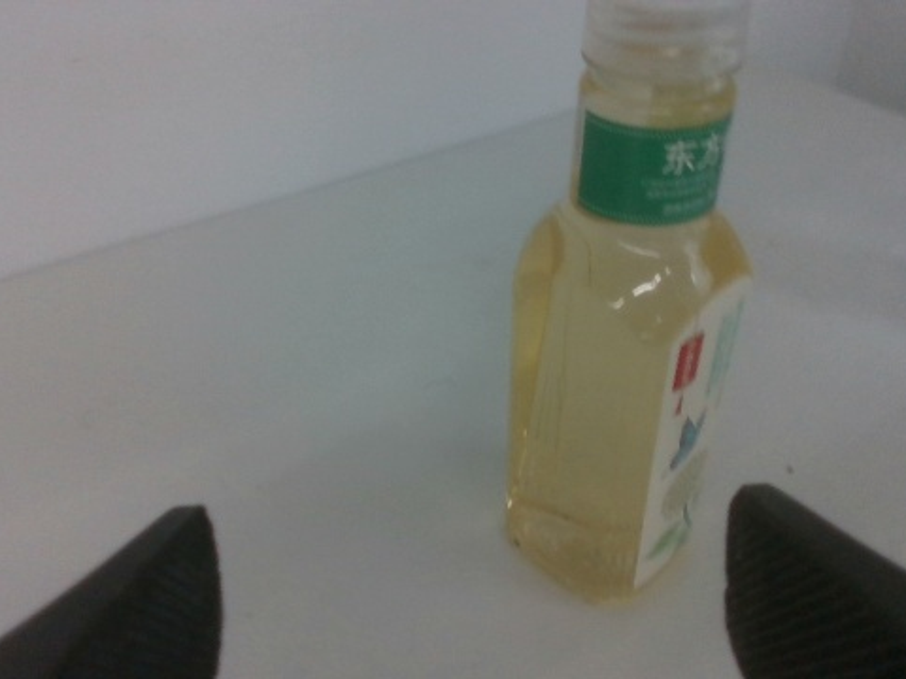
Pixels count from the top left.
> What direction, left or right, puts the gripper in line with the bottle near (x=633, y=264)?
From what I can see, right.
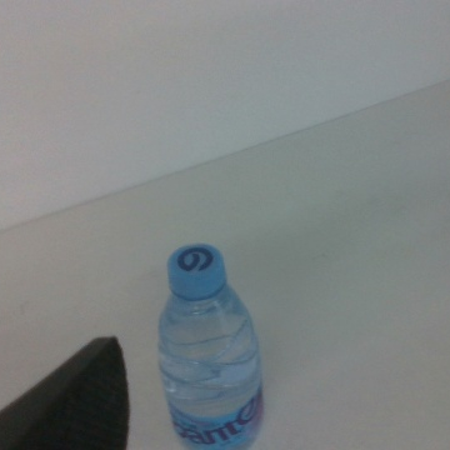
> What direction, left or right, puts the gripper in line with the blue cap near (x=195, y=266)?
From what I can see, left.
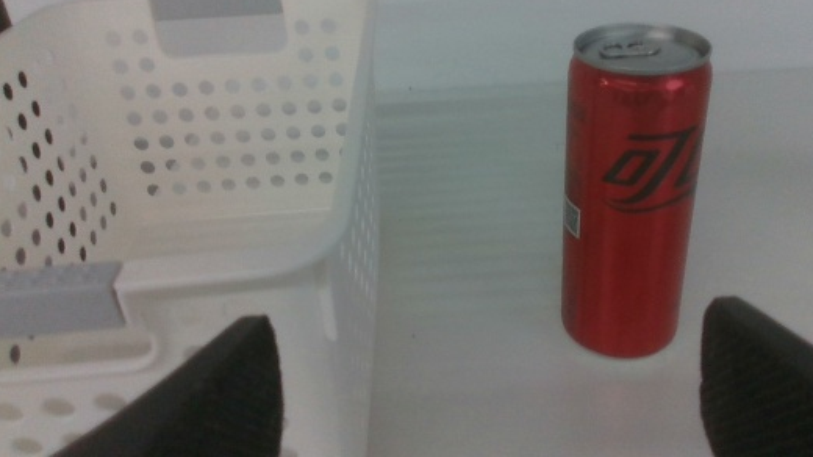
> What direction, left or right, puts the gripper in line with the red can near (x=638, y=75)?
From what I can see, right.
